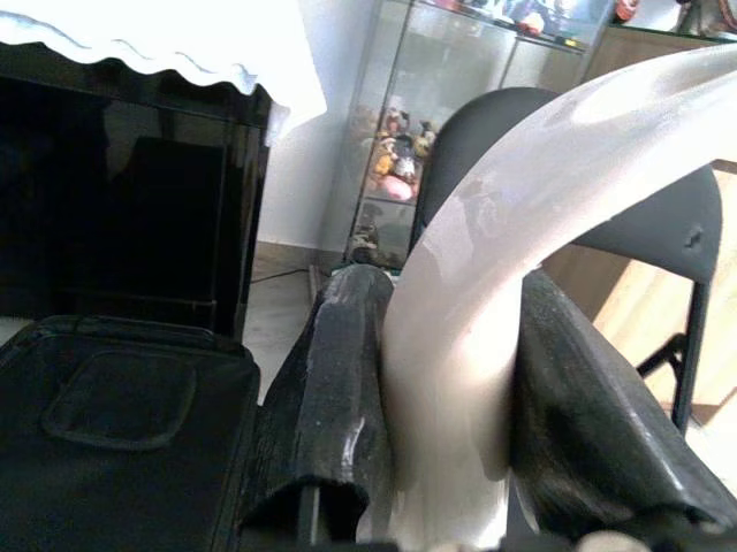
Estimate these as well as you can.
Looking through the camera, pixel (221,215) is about 36.9in away.
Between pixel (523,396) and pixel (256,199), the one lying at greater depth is pixel (256,199).
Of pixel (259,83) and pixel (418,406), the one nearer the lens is pixel (418,406).
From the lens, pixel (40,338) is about 29.5in away.
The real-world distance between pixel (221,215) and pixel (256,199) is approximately 7.5in.
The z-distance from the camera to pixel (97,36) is 19.4in.
